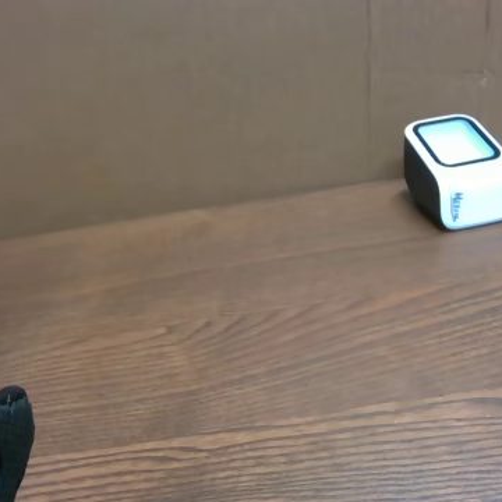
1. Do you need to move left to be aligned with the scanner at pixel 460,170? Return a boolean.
false
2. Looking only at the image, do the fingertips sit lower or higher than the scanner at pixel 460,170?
The fingertips are lower in the image.
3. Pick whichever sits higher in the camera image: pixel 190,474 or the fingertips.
The fingertips are higher in the camera image.
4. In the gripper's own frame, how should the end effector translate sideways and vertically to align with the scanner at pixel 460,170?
Go 202 mm to the right and 56 mm down.
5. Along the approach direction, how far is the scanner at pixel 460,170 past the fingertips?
379 mm or so.
